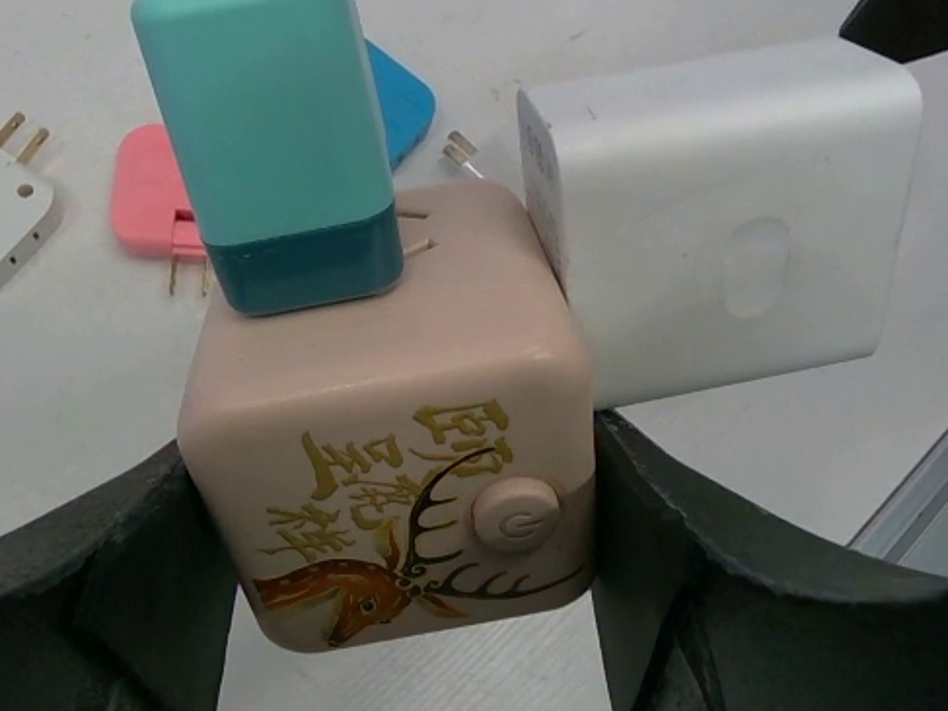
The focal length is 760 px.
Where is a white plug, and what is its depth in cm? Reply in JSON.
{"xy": [717, 197], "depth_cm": 10.9}
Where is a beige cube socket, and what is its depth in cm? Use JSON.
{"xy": [388, 450], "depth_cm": 10.1}
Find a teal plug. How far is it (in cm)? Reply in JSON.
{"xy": [250, 39], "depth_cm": 9.0}
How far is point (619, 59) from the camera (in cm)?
40.5
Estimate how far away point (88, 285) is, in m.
0.30
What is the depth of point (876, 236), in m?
0.12
